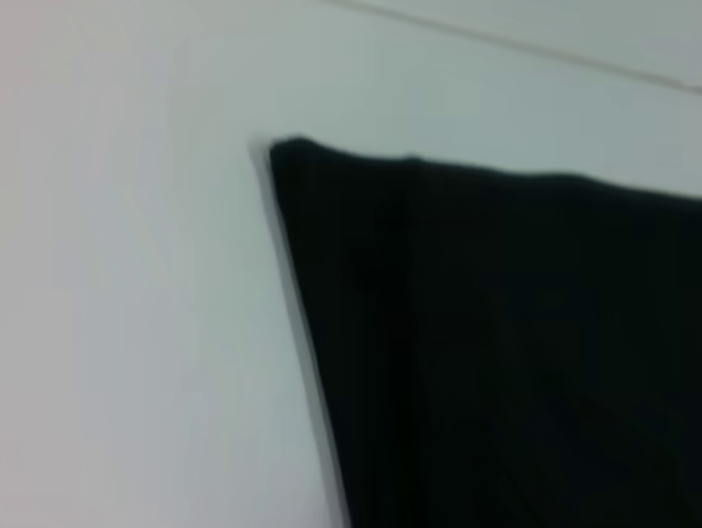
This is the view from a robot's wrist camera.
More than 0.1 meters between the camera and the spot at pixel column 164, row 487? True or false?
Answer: True.
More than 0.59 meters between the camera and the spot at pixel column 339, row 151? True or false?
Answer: False.
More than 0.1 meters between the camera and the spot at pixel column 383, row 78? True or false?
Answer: True.
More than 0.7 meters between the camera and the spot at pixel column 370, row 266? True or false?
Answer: False.
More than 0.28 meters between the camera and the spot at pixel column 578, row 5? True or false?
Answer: True.
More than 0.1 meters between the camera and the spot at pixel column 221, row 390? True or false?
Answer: True.
